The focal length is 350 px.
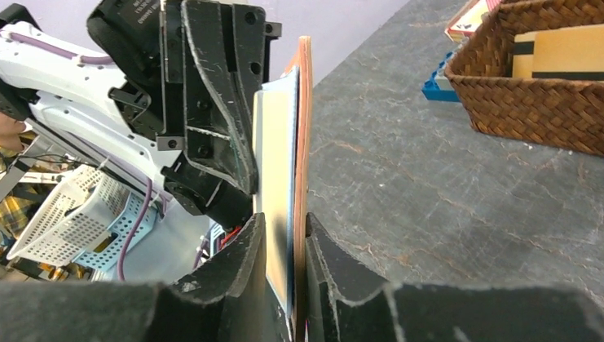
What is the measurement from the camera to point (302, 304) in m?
0.124

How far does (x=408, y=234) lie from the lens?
34.9 centimetres

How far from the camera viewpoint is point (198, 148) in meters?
0.230

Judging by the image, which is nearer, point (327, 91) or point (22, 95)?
point (22, 95)

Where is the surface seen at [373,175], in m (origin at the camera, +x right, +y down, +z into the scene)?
(0.088, 0.006, 0.438)

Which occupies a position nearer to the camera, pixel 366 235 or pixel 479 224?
pixel 479 224

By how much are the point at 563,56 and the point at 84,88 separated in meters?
0.467

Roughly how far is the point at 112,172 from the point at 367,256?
66.6 centimetres

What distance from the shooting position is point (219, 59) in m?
0.206

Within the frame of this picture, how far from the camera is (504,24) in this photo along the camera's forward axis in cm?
35.9

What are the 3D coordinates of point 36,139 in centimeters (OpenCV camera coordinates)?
(-55.8, -6.5, 71.3)

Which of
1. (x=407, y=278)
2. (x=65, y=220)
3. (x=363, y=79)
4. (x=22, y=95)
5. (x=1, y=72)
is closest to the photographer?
(x=407, y=278)

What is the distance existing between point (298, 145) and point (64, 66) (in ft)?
1.208

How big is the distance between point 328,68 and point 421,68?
0.306 metres

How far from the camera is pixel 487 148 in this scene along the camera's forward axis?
1.160 feet

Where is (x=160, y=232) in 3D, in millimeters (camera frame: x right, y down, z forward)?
(-325, 140, 789)

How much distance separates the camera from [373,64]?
61.8 cm

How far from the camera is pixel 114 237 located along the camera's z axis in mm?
790

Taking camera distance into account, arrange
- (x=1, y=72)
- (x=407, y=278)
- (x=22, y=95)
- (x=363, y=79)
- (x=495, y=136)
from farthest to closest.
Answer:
(x=363, y=79) > (x=22, y=95) > (x=1, y=72) > (x=495, y=136) > (x=407, y=278)

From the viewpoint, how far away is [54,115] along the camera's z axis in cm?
43.8

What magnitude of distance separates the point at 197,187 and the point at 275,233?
0.356 meters

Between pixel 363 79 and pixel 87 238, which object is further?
pixel 87 238

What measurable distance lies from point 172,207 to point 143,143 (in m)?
0.401
